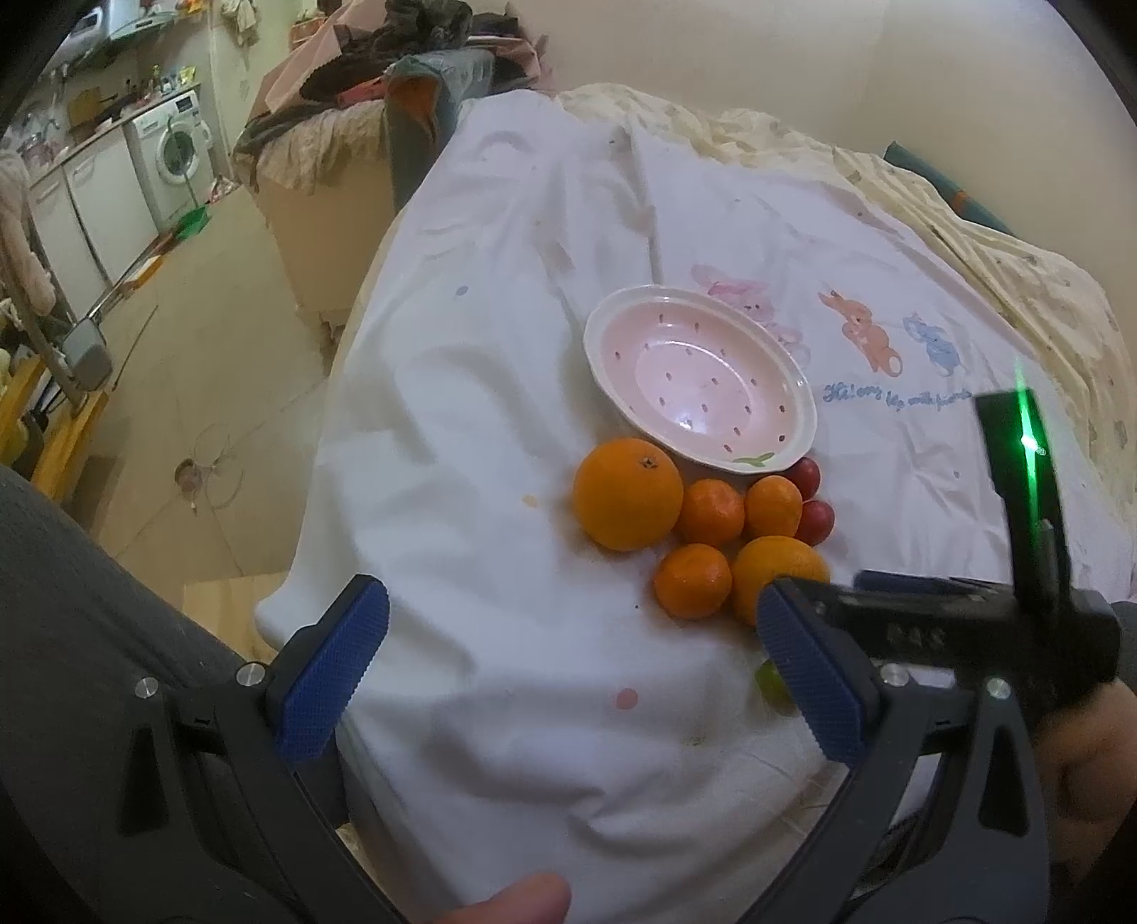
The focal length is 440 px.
Would you mind estimating how wide the orange at (625, 489) is? Measure in metres. A rough figure will do.
0.06

Depth-wise, the plate at (701, 377) or the green fruit at (772, 688): which comes first?
green fruit

